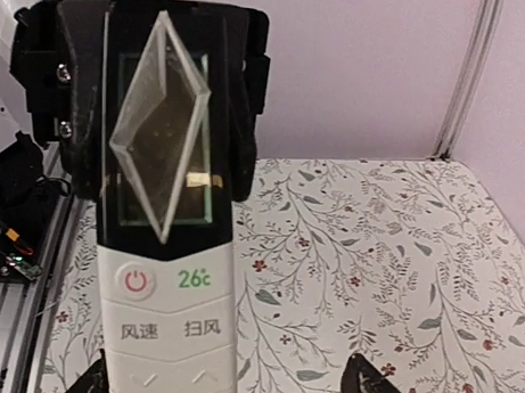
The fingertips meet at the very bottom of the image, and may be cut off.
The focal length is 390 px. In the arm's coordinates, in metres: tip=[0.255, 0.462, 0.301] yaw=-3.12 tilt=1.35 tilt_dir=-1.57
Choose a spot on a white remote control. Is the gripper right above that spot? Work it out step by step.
White remote control: pixel (170, 333)
Spot straight below the gripper: (228, 376)
Gap right in the picture ~ -0.013 m
Gap up in the picture ~ -0.002 m
Picture right, in the arm's axes = (cos(yaw), sin(yaw)) = (cos(-3.12), sin(-3.12)) = (-1.000, -0.022)
Picture up, in the arm's axes = (-sin(yaw), cos(yaw)) = (0.022, -1.000)
Move = gap right * picture right + gap up * picture up = -0.013 * (-1.000, -0.022) + (-0.002) * (0.022, -1.000) = (0.013, 0.002) m
Goal = tip + move = (0.255, 0.462) + (0.013, 0.002) = (0.268, 0.464) m
Length of the move = sqrt(0.013**2 + 0.002**2) = 0.013 m
Lined up (within 0.02 m)? 0.013 < 0.02, so yes
